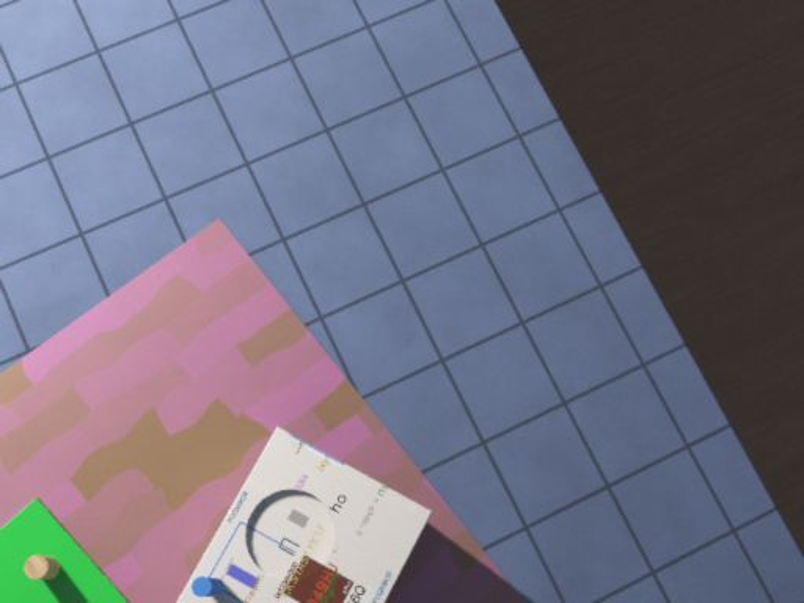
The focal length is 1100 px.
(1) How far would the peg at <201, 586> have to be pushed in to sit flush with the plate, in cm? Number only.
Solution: 6.4
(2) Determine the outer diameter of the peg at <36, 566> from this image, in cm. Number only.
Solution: 1.3
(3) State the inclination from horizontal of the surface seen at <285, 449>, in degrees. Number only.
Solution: 0
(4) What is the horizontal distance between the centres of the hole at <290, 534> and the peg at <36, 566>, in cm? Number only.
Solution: 14.4
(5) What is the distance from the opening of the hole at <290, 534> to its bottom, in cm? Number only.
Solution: 0.4
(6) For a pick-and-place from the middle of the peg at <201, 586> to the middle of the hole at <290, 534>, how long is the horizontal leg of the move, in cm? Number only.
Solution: 4.8
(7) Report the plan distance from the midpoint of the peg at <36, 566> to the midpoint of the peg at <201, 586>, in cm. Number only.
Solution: 10.5
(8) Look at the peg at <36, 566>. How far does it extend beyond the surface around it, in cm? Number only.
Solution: 2.6
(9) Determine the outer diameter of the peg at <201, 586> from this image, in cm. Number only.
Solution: 1.0
